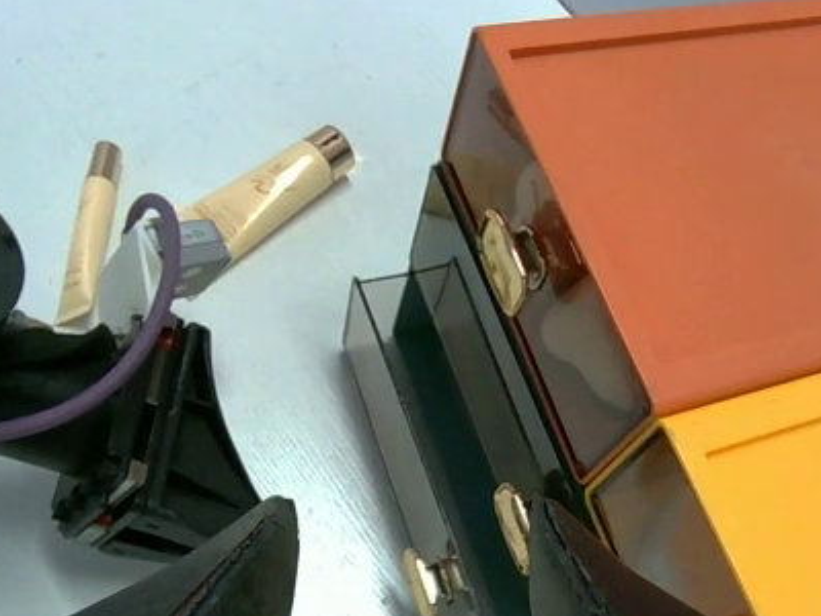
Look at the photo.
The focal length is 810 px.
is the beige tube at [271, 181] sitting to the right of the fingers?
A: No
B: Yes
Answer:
A
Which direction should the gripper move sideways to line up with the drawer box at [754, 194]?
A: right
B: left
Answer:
A
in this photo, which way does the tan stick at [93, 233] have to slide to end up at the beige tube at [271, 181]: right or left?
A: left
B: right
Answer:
B
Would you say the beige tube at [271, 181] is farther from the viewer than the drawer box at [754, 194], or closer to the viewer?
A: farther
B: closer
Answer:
A
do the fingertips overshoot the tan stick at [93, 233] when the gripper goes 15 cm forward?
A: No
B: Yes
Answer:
A
